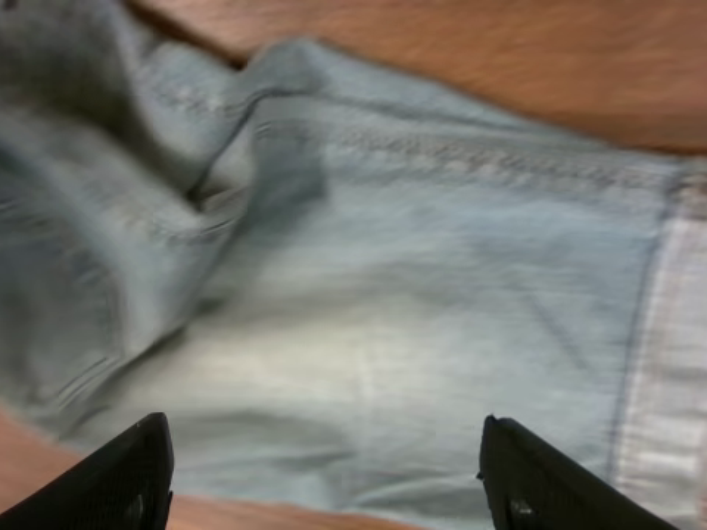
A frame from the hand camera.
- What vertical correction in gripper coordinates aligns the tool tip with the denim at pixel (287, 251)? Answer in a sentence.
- The gripper's vertical error to the denim at pixel (287, 251), expressed in its own frame, is 2.6 cm down.
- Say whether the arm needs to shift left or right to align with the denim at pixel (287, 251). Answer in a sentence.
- Horizontally, the denim at pixel (287, 251) is offset from the gripper to the left.
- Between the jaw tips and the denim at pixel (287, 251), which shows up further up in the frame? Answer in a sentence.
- In the frame, the denim at pixel (287, 251) appears further up.
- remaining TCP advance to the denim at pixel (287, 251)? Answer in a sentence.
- Counting only the direction the gripper points, the denim at pixel (287, 251) is ahead of the jaw tips by 15.7 cm.
